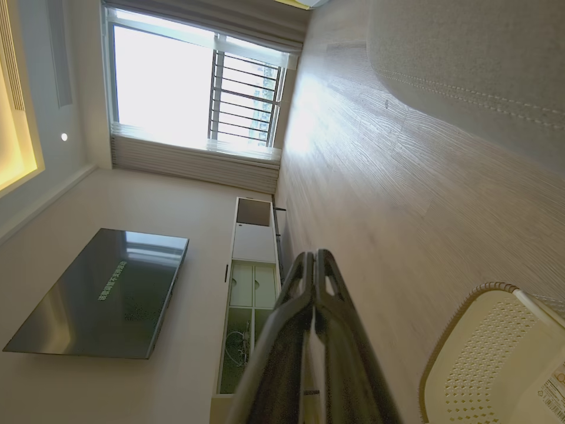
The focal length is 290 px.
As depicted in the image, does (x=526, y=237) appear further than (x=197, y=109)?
No

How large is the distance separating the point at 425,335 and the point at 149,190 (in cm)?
317.8

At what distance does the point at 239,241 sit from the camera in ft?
7.04

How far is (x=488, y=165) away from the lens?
1.834 feet

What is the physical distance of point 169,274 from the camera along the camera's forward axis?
2154 millimetres

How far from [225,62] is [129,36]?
974mm

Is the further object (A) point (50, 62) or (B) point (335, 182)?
(A) point (50, 62)

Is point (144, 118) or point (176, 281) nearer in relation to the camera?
point (176, 281)

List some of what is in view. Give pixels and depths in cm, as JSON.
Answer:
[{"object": "dark wall-mounted screen", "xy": [106, 294], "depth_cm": 193.3}]

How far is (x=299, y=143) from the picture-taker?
2.66 metres

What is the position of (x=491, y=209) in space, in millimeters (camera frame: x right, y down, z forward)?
(418, -5, 541)

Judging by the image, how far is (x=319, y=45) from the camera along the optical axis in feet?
7.45

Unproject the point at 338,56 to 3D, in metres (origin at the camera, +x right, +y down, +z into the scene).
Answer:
(0.336, -0.942, 1.729)

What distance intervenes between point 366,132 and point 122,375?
1726 millimetres

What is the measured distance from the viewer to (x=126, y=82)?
3.31 meters

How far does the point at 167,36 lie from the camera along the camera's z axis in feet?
10.13

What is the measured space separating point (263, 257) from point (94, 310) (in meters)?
1.05

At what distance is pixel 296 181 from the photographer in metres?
2.57
